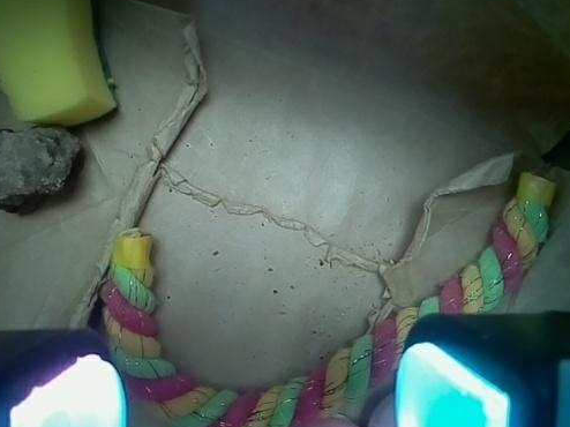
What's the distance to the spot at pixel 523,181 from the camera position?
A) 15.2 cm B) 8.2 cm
A
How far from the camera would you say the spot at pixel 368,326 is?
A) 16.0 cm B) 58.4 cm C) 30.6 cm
A
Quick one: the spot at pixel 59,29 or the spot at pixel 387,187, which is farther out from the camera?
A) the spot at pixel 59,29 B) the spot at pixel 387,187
B
